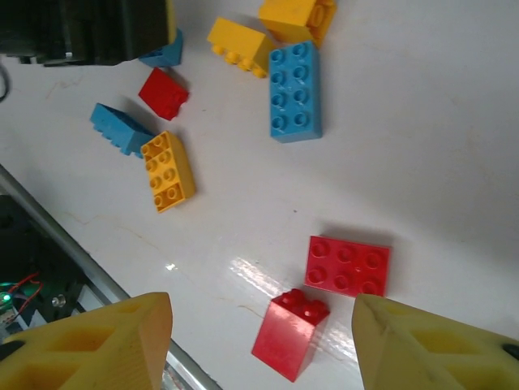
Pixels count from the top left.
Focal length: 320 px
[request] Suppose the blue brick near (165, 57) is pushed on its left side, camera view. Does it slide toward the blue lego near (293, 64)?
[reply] yes
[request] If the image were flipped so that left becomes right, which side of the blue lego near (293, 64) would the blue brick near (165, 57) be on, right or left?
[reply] right
